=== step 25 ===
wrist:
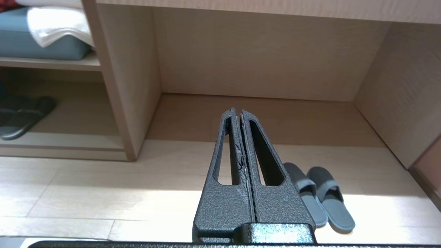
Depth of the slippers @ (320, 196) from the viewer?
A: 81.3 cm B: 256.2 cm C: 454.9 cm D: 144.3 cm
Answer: A
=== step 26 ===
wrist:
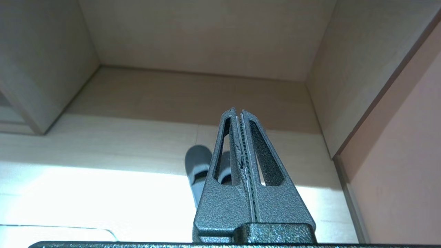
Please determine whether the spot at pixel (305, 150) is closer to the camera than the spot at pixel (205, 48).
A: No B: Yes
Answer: B
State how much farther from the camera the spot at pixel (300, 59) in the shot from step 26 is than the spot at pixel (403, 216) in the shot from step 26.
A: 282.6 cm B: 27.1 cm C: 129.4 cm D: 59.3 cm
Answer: D
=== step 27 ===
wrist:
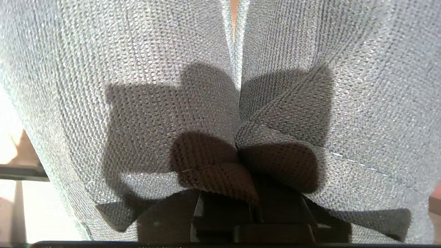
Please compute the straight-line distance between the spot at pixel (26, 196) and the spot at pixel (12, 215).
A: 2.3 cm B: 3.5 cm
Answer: B
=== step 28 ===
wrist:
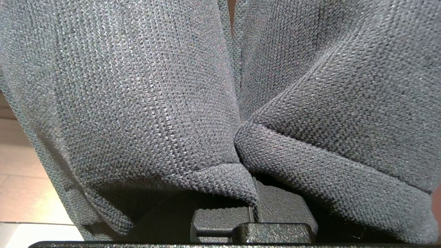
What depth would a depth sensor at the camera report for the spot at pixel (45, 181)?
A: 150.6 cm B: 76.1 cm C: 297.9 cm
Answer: B
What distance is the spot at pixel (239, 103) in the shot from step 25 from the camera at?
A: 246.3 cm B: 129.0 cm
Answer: B
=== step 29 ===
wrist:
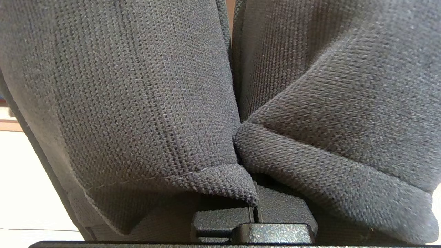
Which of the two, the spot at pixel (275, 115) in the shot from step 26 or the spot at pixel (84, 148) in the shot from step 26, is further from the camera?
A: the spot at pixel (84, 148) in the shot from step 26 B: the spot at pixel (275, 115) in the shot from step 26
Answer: B
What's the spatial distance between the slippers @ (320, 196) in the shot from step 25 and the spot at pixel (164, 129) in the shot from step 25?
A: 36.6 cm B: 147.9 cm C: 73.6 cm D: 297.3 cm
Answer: C
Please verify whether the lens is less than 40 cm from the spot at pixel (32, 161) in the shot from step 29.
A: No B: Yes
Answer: A
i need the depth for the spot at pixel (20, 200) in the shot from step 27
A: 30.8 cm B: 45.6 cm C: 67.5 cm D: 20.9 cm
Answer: A
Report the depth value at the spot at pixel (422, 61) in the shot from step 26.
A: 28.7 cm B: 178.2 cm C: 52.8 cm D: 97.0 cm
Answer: C
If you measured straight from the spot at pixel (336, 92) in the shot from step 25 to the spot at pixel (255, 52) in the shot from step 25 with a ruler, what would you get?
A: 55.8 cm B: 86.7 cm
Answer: A
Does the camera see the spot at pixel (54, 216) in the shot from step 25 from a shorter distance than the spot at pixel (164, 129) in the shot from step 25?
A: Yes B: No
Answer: A
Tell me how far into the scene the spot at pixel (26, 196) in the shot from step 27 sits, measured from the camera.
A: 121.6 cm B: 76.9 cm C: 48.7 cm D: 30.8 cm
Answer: D
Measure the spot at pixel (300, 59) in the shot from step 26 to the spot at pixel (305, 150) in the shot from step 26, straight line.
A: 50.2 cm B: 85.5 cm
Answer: A
